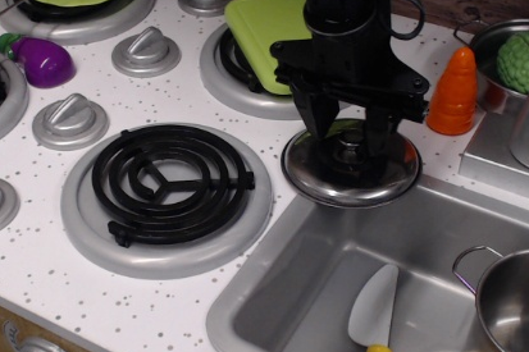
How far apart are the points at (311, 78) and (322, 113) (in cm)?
3.0
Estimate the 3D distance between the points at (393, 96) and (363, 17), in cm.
5.8
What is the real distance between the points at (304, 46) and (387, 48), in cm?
5.1
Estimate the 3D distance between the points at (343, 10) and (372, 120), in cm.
8.0
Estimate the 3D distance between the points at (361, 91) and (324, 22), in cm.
6.5
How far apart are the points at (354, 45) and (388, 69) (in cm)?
3.5
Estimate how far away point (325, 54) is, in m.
0.45
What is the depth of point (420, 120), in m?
0.46
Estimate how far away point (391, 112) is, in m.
0.46
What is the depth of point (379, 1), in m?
0.44
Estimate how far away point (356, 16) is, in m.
0.42
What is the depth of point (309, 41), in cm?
48.2
